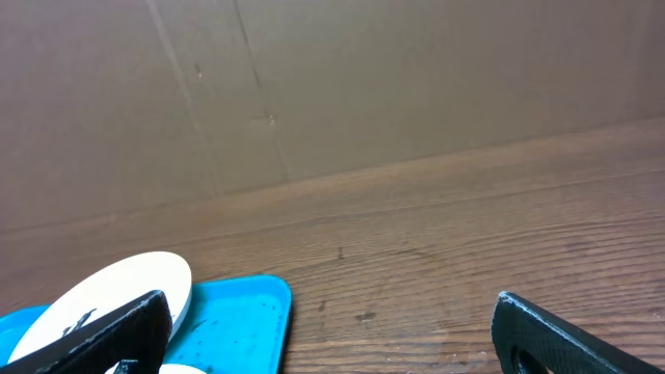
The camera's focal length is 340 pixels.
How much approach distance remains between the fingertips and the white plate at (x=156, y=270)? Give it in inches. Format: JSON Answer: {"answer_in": 10.4}
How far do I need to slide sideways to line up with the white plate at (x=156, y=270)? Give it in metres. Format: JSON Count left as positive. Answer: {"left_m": 0.219}
